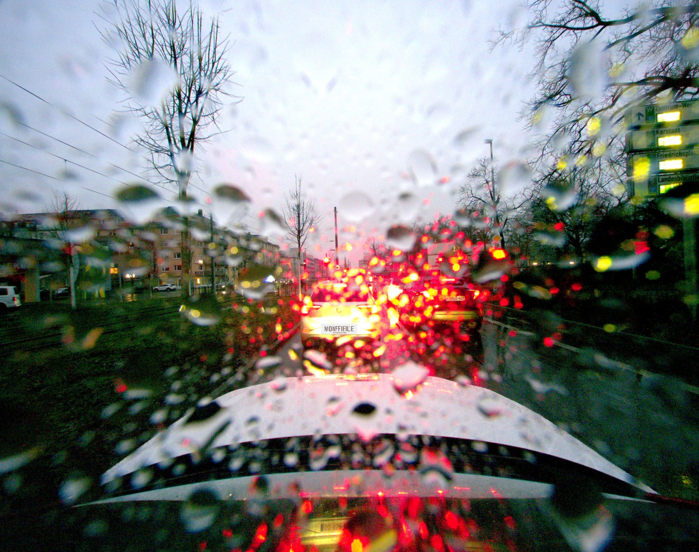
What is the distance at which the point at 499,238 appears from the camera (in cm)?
1398

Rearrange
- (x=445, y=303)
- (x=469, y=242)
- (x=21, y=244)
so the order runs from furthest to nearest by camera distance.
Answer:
(x=21, y=244) > (x=469, y=242) > (x=445, y=303)

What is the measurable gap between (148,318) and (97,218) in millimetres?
72420

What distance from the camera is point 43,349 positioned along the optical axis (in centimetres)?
584

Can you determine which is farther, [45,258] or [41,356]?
[45,258]

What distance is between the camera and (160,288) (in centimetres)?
5423

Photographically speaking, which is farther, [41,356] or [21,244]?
[21,244]

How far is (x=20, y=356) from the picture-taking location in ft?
17.6

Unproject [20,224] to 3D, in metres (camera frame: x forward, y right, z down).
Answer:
(33.94, -43.30, -6.42)

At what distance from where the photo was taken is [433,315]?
672 cm

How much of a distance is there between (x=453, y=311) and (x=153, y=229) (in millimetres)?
71291

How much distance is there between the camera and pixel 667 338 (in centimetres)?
566

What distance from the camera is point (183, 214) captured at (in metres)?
4.96

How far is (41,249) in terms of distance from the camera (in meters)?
28.0

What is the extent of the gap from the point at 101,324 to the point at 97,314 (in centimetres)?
440

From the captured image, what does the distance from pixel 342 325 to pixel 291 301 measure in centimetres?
1067

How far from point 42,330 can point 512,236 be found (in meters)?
19.7

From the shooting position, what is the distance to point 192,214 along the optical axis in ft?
16.7

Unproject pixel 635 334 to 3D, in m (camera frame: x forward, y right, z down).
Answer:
(6.14, 6.61, 1.39)

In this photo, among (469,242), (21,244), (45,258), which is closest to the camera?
(469,242)

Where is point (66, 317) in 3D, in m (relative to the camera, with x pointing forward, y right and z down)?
(11.62, -12.81, 1.91)

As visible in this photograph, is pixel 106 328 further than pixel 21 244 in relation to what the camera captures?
No

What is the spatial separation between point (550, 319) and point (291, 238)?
12038 millimetres
